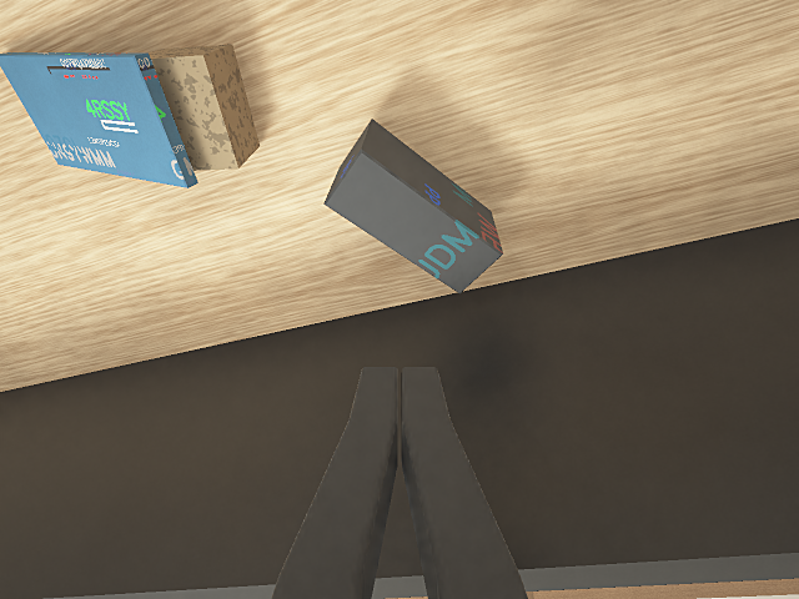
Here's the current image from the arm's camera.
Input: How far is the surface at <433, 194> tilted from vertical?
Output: 1°
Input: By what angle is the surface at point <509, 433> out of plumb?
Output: 0°
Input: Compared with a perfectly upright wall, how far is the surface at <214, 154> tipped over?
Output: 90°
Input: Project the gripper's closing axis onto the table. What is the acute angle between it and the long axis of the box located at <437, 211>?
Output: 37°
